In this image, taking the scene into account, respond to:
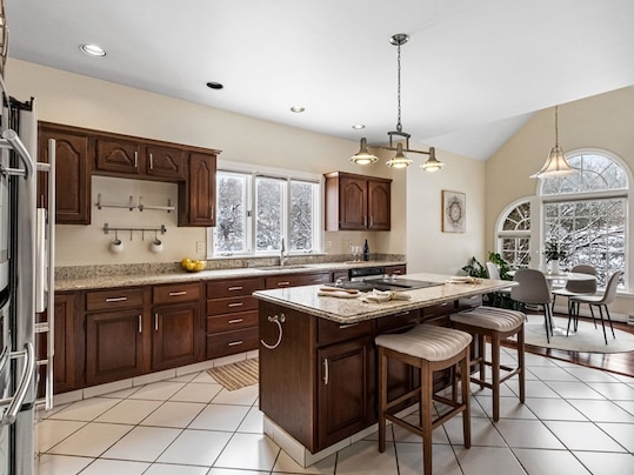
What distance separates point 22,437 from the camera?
1.41 m

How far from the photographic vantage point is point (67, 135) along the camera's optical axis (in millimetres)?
3003

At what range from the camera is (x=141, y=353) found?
3.10 m

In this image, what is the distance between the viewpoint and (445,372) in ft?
9.25

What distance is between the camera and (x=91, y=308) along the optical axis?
2843 millimetres

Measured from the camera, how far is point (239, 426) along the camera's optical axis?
8.07 feet

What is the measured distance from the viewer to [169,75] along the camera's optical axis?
3.30 m

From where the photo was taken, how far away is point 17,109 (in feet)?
4.78

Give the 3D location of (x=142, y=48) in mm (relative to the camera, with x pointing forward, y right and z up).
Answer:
(2827, -1368, 1490)

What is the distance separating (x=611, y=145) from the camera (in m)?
5.29

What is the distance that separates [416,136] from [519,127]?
254 centimetres

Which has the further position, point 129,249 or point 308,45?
point 129,249

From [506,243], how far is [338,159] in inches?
153

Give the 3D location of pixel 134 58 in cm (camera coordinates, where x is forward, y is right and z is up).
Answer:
(298, -151, 149)

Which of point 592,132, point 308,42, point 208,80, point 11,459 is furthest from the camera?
point 592,132

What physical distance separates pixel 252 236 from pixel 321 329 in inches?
105

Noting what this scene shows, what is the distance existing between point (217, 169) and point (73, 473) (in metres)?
2.91

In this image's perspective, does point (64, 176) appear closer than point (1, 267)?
No

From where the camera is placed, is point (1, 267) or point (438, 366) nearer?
point (1, 267)

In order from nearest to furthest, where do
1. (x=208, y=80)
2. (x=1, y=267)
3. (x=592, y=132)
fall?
(x=1, y=267)
(x=208, y=80)
(x=592, y=132)

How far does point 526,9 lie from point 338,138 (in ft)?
10.6

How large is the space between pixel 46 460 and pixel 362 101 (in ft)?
12.9

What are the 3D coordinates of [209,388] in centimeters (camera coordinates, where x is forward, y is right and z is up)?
(308, -92, -131)
